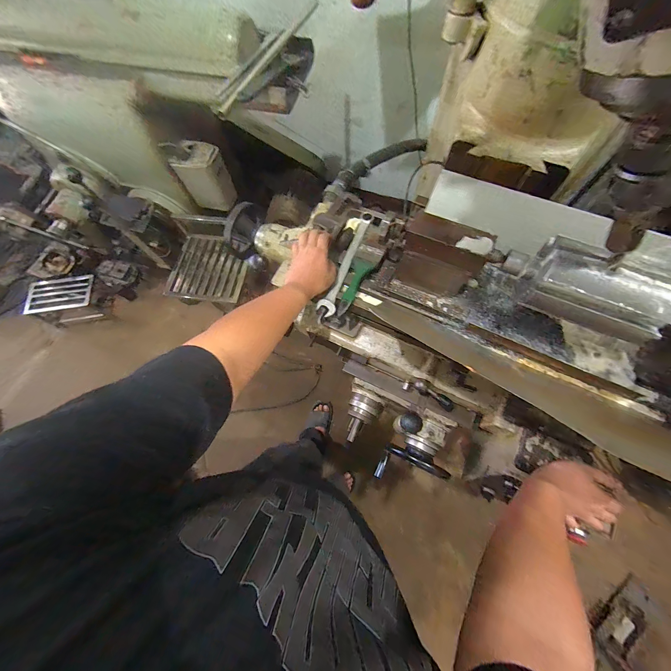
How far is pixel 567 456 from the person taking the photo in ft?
1.738

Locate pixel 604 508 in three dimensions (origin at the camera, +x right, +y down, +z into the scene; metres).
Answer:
(0.448, 0.289, 0.472)

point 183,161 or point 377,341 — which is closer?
point 377,341

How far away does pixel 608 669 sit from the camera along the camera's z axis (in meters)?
1.171

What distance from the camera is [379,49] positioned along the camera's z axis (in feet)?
4.016

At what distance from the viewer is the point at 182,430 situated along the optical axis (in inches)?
9.91

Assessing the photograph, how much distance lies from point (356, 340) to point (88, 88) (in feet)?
3.760

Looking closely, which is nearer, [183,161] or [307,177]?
[183,161]

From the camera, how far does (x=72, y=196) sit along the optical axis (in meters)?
1.124

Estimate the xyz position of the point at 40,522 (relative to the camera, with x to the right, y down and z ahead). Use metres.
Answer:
(-0.149, 0.095, 0.143)

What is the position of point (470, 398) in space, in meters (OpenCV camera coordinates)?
(0.298, 0.140, 0.624)

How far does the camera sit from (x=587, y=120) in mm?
631

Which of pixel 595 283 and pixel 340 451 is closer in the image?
pixel 595 283

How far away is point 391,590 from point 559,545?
0.749 feet

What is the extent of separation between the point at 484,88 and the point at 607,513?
0.912m

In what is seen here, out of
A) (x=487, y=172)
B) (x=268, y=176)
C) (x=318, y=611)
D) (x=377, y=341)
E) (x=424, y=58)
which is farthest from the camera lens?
(x=268, y=176)

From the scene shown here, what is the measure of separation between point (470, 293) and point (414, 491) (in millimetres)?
1251

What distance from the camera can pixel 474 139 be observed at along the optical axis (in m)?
0.710

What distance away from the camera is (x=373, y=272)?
611 millimetres

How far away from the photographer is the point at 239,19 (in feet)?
2.633

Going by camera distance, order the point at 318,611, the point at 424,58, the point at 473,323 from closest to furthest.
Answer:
the point at 318,611 → the point at 473,323 → the point at 424,58

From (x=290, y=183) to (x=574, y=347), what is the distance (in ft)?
6.208

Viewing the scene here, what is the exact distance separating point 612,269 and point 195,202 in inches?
56.28
